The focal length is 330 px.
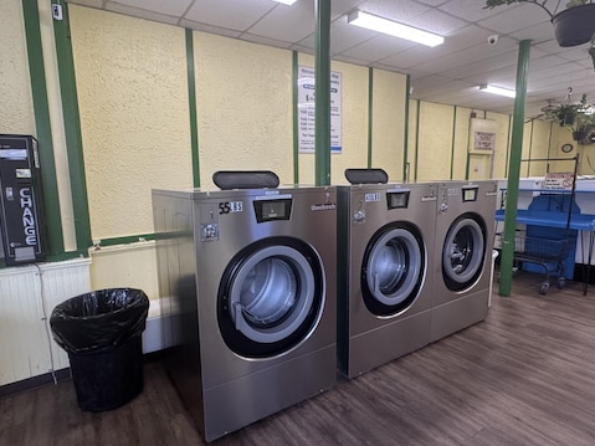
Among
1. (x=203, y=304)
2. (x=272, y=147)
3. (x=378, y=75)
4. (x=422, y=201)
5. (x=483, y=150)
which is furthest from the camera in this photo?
(x=483, y=150)

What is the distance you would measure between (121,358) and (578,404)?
9.21ft

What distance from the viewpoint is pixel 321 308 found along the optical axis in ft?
6.80

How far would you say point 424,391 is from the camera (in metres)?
2.22

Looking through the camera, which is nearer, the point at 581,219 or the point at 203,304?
the point at 203,304

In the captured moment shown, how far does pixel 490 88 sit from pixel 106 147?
5625 mm

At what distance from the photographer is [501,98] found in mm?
6147

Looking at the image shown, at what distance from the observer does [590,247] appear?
419 cm

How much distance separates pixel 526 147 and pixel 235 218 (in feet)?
28.8

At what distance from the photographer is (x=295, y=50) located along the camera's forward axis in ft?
11.7

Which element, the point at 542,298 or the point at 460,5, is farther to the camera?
the point at 542,298

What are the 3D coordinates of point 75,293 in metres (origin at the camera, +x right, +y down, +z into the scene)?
(-1.59, 0.50, 2.28)

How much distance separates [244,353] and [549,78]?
5.89 metres

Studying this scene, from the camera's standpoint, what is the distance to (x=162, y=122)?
2844 mm

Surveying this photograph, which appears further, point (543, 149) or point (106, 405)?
point (543, 149)

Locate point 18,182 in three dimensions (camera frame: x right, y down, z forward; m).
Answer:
(-1.74, -0.26, 1.97)

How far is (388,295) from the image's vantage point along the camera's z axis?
2.51m

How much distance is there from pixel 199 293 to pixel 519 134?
3853 millimetres

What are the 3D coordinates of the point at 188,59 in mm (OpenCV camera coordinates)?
(-995, -1481, 2936)

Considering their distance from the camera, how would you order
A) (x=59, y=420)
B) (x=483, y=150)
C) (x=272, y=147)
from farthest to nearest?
(x=483, y=150) → (x=272, y=147) → (x=59, y=420)

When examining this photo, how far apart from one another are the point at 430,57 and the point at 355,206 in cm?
284

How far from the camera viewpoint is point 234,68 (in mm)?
3211

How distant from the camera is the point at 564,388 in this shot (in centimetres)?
227
